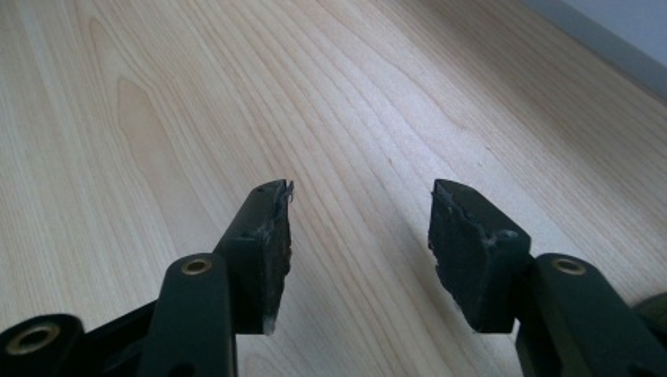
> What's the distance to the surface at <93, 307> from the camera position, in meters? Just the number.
0.164
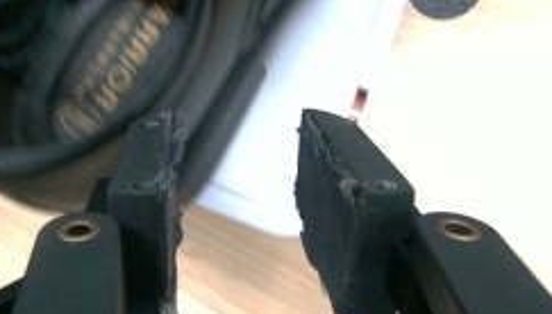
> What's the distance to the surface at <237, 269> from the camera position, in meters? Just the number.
0.379
